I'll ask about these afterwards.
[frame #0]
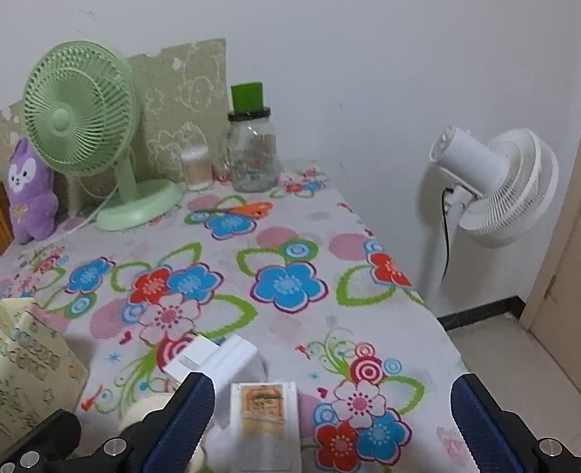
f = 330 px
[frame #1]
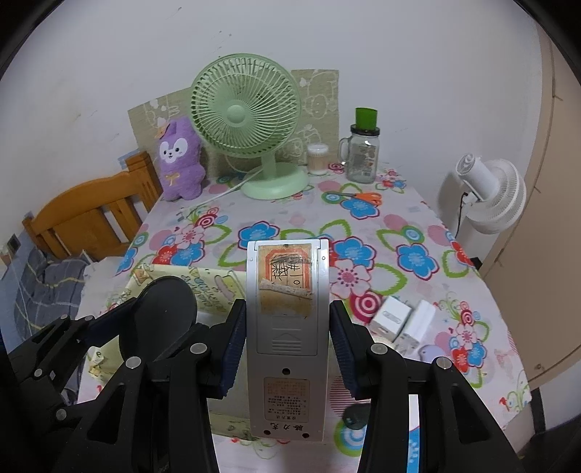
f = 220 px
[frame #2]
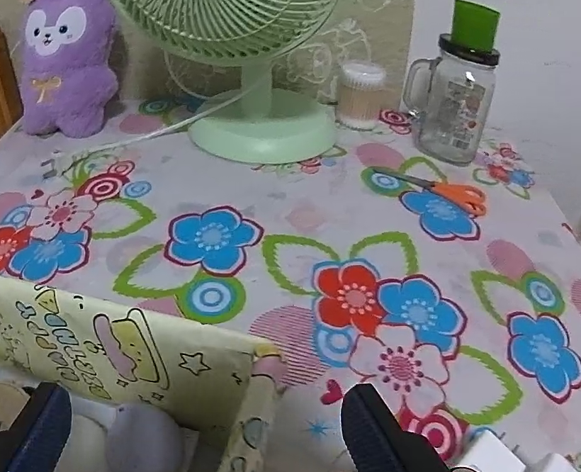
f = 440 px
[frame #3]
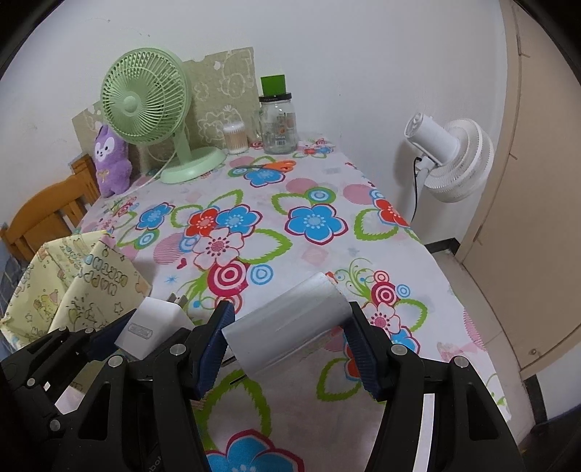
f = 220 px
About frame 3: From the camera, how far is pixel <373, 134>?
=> 0.610 m
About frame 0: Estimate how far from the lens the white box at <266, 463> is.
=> 0.162 m
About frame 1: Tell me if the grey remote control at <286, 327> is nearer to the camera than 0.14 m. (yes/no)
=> yes
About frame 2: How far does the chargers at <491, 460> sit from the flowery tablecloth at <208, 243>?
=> 0.263 m
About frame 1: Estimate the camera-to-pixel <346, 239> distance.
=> 0.388 m
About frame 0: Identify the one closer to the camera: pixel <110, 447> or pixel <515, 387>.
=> pixel <110, 447>
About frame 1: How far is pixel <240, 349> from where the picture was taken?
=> 0.096 m
